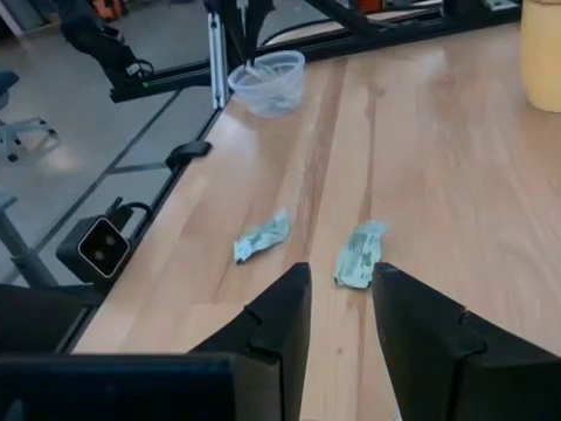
What's the distance to pixel [173, 337] from the camera position, in cm? -> 29.0
How far from the camera would you say pixel [102, 151] is, in cm? -> 301.6
Give the 3D distance separating pixel [102, 151] and pixel [142, 121]. Use cm. -> 43.2
Which one is more in the foreground, pixel [142, 121] or pixel [555, 81]? -> pixel [555, 81]
farther from camera: pixel [144, 347] than pixel [210, 71]? (Y/N) -> N.
i need the depth for pixel [261, 250]
Use cm. -> 32.9
